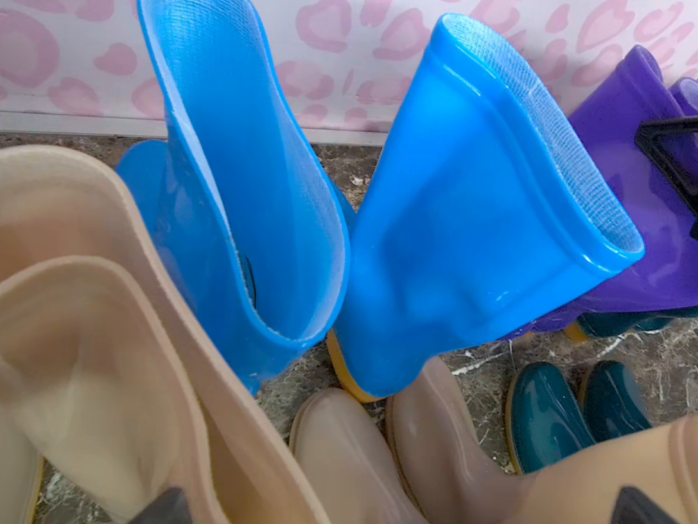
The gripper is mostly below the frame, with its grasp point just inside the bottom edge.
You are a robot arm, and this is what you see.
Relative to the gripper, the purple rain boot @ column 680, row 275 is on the right.
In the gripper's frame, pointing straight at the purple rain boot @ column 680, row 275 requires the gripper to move down.
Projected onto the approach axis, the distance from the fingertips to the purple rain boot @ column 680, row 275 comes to 195 millimeters.
